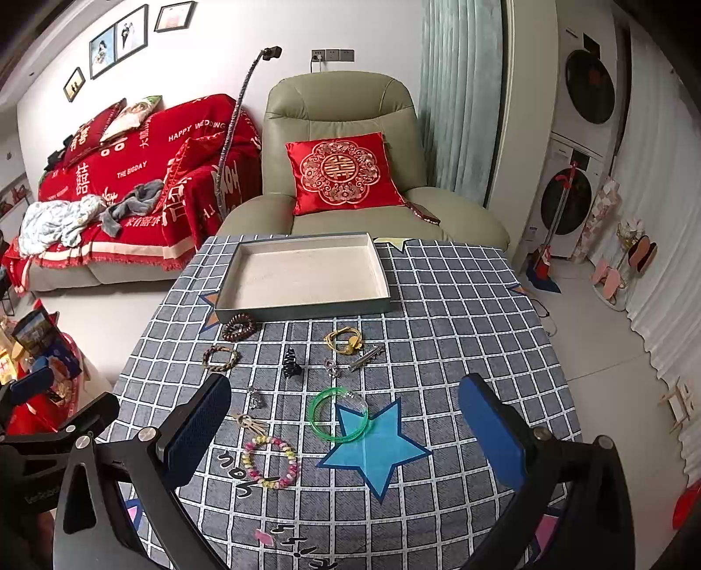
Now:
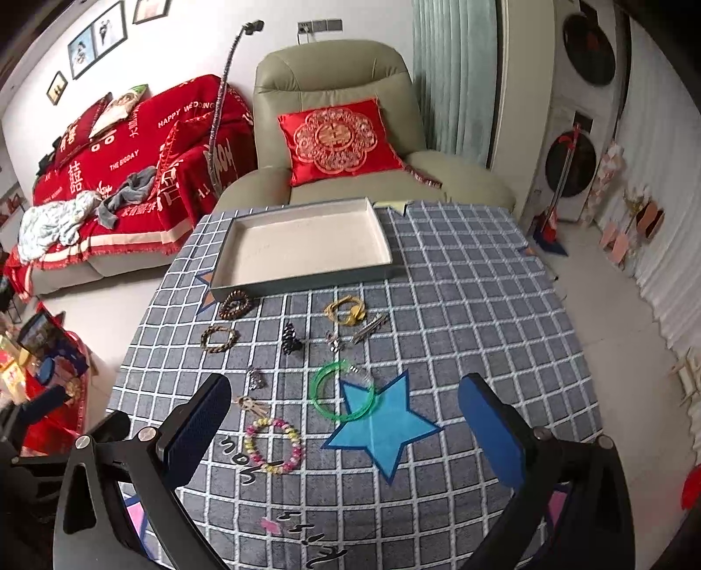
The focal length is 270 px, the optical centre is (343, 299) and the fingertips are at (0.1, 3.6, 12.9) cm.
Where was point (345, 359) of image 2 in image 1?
[342, 385]
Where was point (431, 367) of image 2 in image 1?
[422, 396]
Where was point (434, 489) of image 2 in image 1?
[422, 508]
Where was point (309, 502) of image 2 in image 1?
[302, 517]
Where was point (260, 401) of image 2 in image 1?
[259, 420]
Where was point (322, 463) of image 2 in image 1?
[317, 480]
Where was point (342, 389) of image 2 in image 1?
[338, 413]
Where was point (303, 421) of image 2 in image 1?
[300, 440]
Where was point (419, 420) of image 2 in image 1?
[410, 444]
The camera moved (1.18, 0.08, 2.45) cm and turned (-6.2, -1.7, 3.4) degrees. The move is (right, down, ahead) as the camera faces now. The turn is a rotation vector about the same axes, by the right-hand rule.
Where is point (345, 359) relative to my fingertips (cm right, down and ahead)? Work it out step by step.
Same point in image 1: (342, 385)
Lens distortion: small
Corrected for the turn = (342, 385) rotated by (6.2, 1.7, -3.4) degrees = (354, 354)
Disparity in x = 354 - 345 = 9 px, too small to triangulate
Estimated depth: about 33.8 cm
Right of the camera = (x - centre x) * depth / focal length = (345 - 343) * 33.8 / 270 = 0.3 cm
Down from the camera = (y - centre y) * depth / focal length = (359 - 299) * 33.8 / 270 = 7.5 cm
Offset = (right, down, depth) - fingertips = (0.3, 7.5, 33.8) - (0.1, 3.6, 12.9) = (0.2, 3.9, 20.9) cm
Between the fingers? no
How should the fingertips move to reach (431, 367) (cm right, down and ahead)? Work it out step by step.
Same point in image 1: (422, 396)
Lens distortion: small
Corrected for the turn = (422, 396) rotated by (6.2, 1.7, -3.4) degrees = (433, 360)
Disparity in y = 360 - 367 = -7 px, too small to triangulate
Estimated depth: about 32.1 cm
Right of the camera: about 11.2 cm
Down from the camera: about 8.6 cm
Offset = (right, down, depth) - fingertips = (11.2, 8.6, 32.1) - (0.1, 3.6, 12.9) = (11.1, 5.0, 19.2) cm
Between the fingers? no
